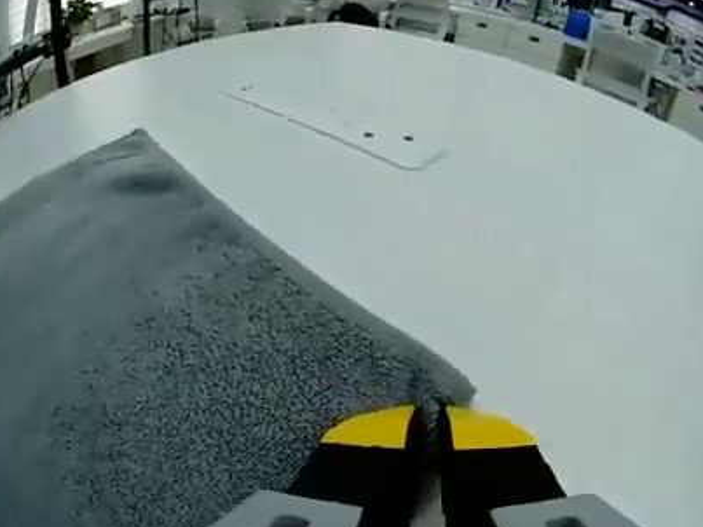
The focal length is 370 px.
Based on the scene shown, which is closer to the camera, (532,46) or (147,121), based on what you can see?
(147,121)

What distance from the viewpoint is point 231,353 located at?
0.141 metres

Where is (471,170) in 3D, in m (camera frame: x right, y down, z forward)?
(0.090, -0.071, 0.262)

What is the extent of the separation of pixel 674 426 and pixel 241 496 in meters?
0.178

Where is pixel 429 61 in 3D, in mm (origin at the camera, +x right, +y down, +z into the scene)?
(122, -342, 550)

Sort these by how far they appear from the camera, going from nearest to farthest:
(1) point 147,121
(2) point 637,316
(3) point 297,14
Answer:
(2) point 637,316
(1) point 147,121
(3) point 297,14

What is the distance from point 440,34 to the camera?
225.8 centimetres

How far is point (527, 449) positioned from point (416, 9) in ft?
9.574

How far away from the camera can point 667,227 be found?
0.219 m

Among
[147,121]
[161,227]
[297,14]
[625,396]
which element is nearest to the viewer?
[625,396]

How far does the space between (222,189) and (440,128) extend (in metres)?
0.204

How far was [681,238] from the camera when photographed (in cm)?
20.9

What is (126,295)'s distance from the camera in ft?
0.532

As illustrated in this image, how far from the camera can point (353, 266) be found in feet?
0.601

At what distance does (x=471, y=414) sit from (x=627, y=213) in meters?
0.238

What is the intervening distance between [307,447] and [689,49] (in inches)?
260.73

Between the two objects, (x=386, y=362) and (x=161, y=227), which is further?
(x=161, y=227)

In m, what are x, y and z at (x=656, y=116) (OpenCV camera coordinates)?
(1.830, -0.909, 1.552)

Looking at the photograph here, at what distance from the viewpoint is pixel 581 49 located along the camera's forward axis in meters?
1.794

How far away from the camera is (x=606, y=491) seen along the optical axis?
0.306 ft

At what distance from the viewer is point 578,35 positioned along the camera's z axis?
215.6cm

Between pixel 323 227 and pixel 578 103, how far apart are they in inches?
19.59
